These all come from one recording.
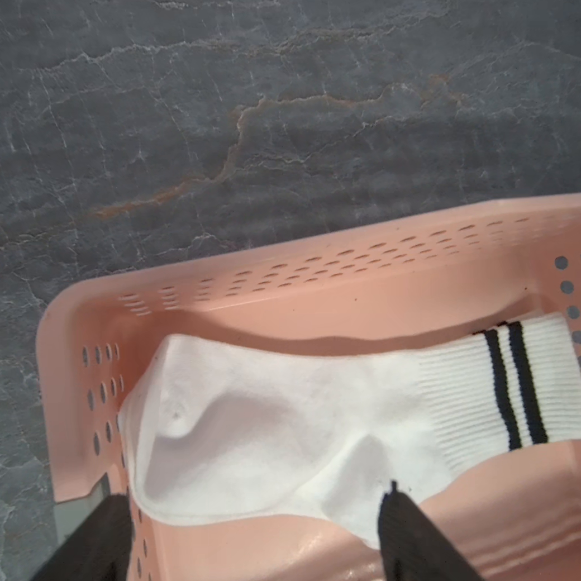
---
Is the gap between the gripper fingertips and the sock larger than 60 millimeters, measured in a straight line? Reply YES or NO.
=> YES
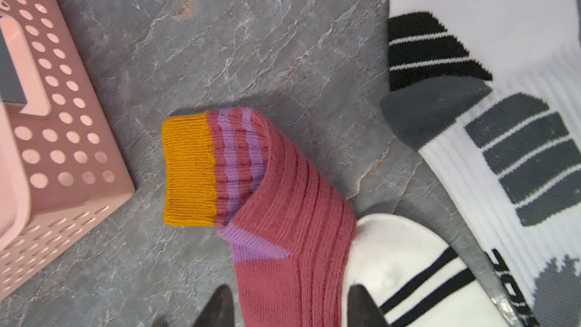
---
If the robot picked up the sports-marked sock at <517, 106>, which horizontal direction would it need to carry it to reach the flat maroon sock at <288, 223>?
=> Left
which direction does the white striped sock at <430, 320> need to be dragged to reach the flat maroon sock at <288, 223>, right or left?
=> Left
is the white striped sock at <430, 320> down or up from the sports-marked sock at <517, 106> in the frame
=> Down
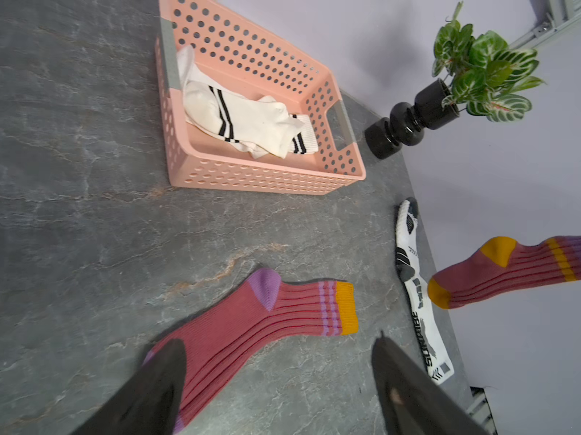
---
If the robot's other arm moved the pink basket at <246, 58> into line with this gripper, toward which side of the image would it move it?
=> Right
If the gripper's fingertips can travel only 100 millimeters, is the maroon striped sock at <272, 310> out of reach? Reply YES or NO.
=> YES
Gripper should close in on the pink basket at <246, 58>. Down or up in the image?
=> Up
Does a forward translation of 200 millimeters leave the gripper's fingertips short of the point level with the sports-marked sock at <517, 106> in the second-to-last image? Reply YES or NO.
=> NO
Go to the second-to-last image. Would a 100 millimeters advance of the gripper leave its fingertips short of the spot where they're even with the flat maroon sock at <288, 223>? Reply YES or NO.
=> NO
